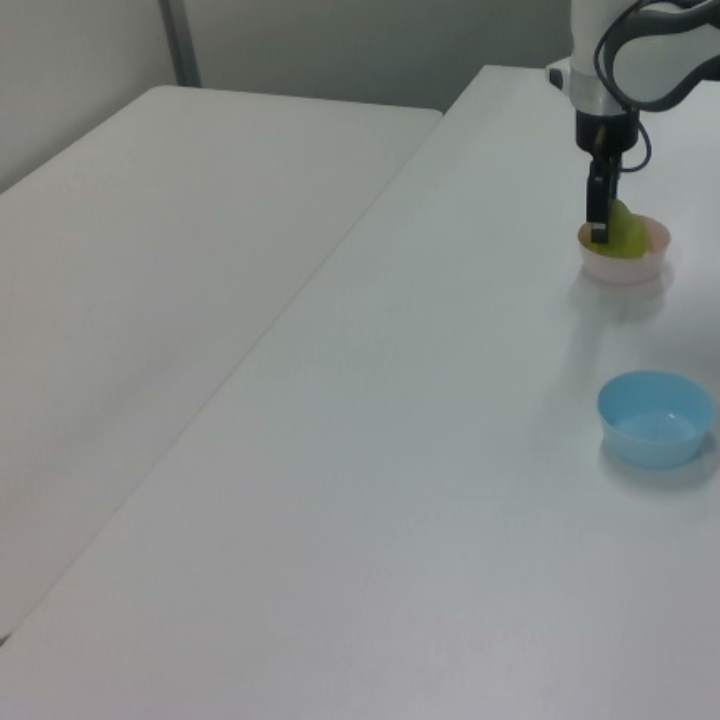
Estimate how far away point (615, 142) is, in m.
1.189
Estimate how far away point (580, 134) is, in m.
1.205
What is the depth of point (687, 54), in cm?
98.4
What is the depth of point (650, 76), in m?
1.004
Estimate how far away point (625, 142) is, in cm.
119.3
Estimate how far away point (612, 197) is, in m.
1.228
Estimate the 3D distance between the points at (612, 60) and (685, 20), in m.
0.084
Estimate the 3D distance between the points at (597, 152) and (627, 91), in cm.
17.3
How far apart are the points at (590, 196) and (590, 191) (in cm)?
0.7
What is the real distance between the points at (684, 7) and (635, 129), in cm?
19.7
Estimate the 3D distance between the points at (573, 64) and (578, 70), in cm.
1.1
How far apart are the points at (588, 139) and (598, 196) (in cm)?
6.7
